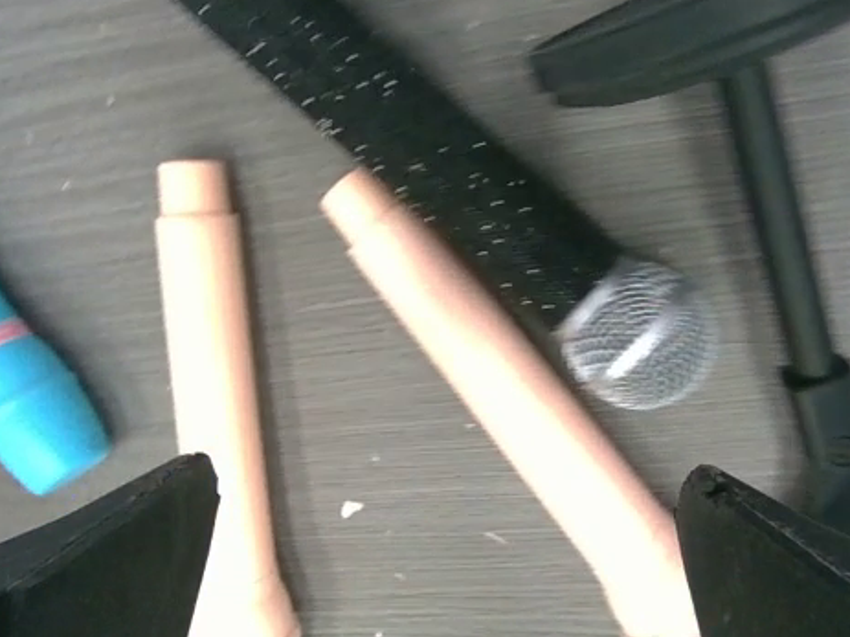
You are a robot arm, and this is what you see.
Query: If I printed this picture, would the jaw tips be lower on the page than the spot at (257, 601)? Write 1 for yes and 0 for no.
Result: 0
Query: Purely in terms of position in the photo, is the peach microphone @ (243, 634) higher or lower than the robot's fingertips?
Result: Lower
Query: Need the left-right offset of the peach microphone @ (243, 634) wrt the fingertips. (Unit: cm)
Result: Left: 8.6 cm
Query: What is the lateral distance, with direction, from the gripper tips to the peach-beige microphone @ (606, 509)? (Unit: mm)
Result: Right: 56 mm
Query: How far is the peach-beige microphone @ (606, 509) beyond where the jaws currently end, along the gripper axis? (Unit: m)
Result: Around 0.067 m
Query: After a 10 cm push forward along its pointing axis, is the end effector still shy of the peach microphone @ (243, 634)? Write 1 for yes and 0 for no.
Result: 0
